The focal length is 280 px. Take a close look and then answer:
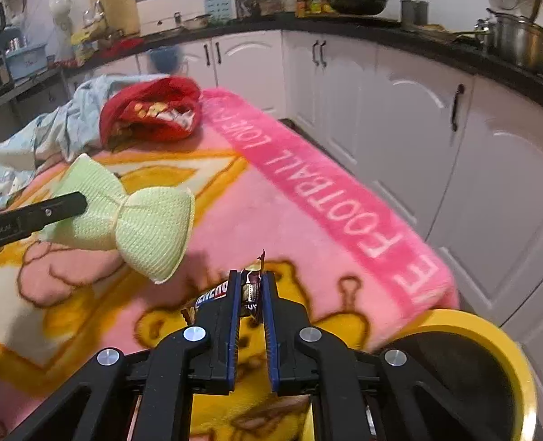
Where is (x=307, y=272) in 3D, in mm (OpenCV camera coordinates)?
(35, 50, 259)

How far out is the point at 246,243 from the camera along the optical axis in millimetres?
292

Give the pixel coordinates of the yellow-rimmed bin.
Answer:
(525, 385)

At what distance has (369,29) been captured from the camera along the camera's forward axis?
2.358 feet

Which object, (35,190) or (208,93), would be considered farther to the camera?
(208,93)

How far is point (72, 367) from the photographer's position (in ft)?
0.581

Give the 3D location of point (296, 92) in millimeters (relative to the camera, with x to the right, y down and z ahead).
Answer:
(152, -728, 1466)

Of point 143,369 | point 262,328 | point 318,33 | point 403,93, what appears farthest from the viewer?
point 318,33

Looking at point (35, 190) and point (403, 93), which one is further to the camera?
point (403, 93)

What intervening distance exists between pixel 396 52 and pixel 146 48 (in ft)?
3.962

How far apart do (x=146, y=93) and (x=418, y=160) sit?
0.768 metres

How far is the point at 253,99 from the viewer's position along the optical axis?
61.05 inches

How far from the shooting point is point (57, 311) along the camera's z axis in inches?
8.67

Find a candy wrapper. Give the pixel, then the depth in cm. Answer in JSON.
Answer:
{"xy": [249, 292], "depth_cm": 11.4}

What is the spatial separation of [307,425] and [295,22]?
1.534 metres

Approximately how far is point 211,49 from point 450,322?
1.555m

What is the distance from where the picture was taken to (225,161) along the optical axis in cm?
42.2

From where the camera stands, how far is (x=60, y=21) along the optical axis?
3.366 feet

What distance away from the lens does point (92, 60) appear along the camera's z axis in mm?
1064
